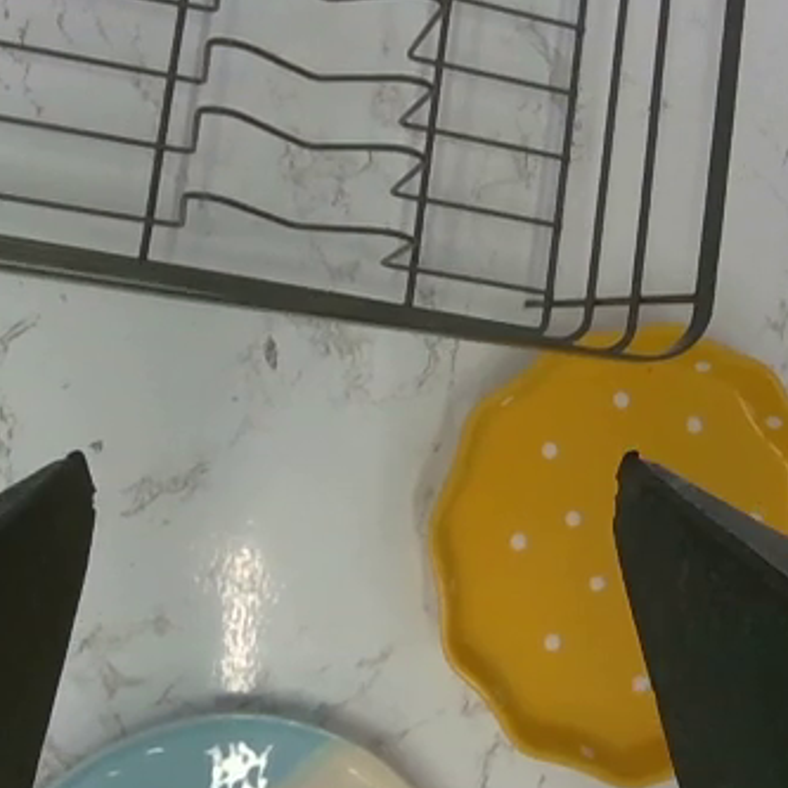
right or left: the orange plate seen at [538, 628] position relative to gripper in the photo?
Right
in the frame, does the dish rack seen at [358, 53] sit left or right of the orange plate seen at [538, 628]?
Left
